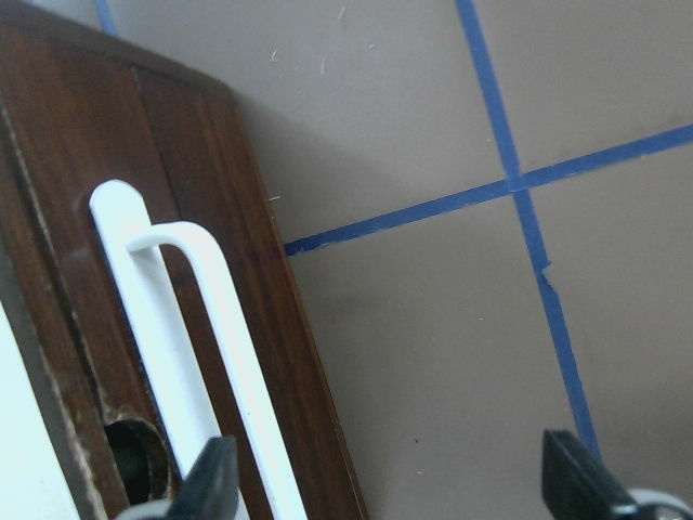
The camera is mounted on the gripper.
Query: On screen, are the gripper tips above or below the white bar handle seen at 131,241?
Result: The gripper tips appear below the white bar handle seen at 131,241 in the image.
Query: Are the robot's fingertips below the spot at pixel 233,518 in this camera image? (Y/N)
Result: N.
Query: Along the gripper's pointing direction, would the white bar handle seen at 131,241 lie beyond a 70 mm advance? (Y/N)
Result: N
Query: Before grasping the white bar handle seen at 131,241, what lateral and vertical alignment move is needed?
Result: 93 mm to the left and 63 mm up to line up with the white bar handle seen at 131,241.
